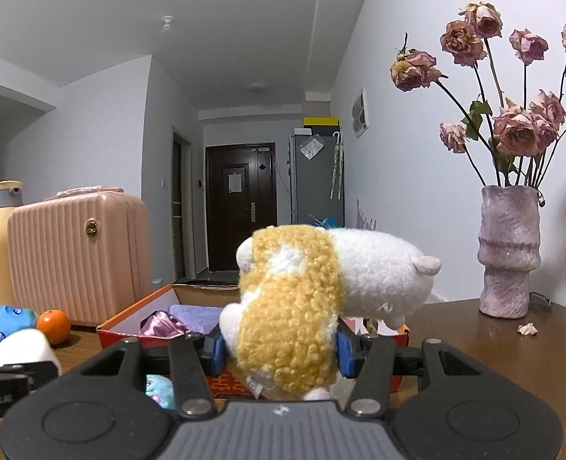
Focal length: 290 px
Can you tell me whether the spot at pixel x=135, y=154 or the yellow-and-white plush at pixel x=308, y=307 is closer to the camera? the yellow-and-white plush at pixel x=308, y=307
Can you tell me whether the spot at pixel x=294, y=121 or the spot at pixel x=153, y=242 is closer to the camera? the spot at pixel x=153, y=242
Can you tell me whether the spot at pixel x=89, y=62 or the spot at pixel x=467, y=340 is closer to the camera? the spot at pixel x=467, y=340
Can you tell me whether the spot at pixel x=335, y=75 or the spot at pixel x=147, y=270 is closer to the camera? the spot at pixel x=147, y=270
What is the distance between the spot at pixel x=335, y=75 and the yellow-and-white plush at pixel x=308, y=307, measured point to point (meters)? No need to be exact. approx. 3.5 metres
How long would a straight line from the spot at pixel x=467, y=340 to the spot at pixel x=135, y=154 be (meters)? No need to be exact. approx. 2.9 metres
